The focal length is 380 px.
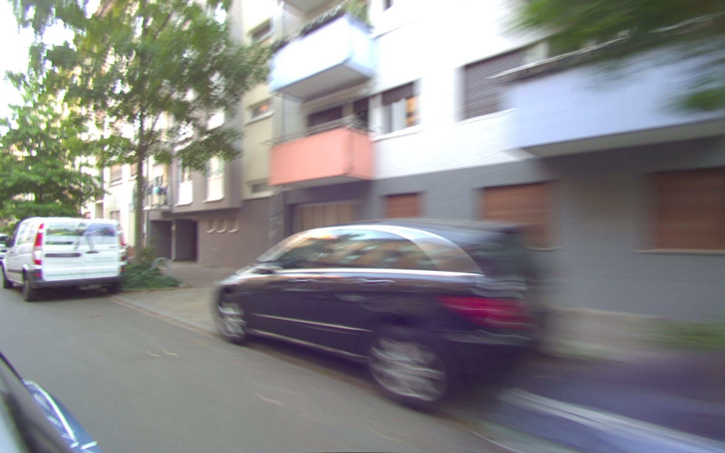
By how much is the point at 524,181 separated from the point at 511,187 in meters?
0.29

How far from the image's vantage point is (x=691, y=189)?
5.87 meters

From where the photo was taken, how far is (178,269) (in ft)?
49.4

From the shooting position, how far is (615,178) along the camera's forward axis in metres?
6.47

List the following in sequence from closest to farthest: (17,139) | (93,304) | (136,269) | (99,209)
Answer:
(93,304) < (136,269) < (17,139) < (99,209)

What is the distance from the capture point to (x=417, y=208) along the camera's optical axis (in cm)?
924

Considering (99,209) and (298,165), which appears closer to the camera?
(298,165)

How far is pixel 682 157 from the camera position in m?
5.91

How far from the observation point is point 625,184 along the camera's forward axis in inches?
250

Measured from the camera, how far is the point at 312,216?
12.1 m

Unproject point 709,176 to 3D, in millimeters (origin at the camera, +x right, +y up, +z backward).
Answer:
(5381, 717, -5754)

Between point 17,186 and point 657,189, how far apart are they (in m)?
26.5

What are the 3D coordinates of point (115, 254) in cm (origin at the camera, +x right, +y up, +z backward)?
(-591, -69, -923)

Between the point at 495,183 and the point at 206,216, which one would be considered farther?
the point at 206,216

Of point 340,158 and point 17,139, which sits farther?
point 17,139

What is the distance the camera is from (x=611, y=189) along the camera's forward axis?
649 cm

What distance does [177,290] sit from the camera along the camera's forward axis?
33.7 ft

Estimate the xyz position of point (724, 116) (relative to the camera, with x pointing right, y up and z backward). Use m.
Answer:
(4.61, 1.32, -4.72)

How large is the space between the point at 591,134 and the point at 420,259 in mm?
4062

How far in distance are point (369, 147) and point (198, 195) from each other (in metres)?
8.87

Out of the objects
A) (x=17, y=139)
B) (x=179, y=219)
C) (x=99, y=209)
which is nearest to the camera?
(x=179, y=219)

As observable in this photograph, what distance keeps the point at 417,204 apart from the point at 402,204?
45cm

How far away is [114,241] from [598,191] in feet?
34.7
